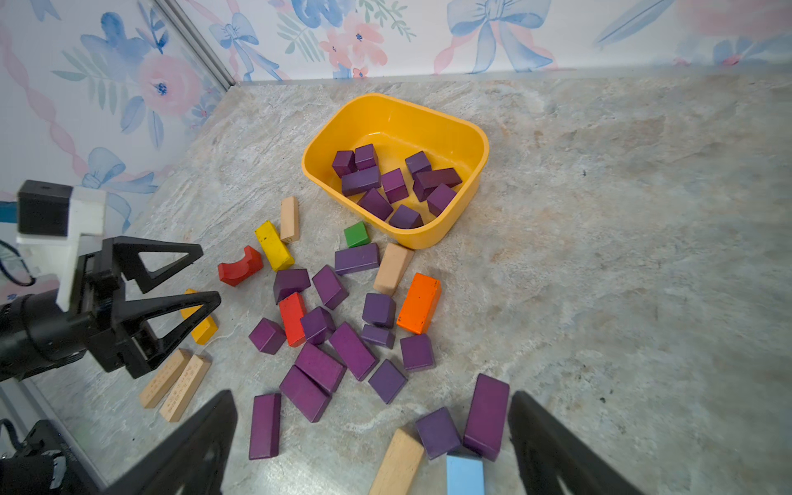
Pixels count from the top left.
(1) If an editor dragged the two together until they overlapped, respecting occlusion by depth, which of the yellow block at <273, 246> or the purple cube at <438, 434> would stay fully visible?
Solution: the purple cube
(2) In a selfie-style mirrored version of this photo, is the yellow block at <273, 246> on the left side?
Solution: no
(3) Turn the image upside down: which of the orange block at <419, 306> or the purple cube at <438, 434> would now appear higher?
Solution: the purple cube
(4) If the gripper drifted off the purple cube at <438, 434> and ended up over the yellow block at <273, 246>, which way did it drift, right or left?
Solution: left
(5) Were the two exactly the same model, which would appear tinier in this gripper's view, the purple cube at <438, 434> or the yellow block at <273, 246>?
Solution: the yellow block
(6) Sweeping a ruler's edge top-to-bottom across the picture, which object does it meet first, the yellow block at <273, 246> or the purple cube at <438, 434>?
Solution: the yellow block
